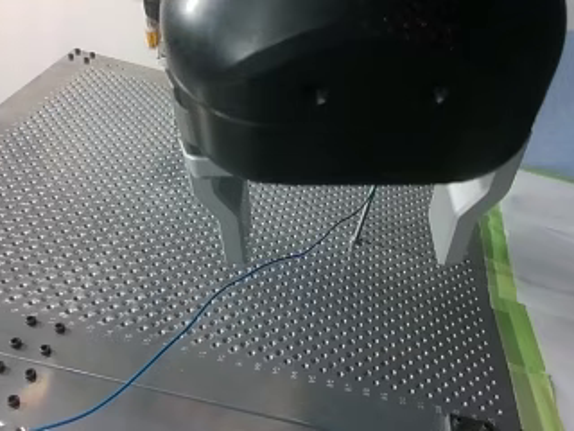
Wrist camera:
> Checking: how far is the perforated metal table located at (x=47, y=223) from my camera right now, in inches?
approx. 27.2 inches
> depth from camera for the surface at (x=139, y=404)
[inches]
approx. 20.3 inches
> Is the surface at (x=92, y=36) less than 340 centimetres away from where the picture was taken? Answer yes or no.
yes
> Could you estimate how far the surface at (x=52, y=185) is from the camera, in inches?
approx. 29.6 inches
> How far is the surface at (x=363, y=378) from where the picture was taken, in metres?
approx. 0.592 metres
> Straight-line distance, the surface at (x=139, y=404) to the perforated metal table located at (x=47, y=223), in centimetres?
approx. 29.0 centimetres
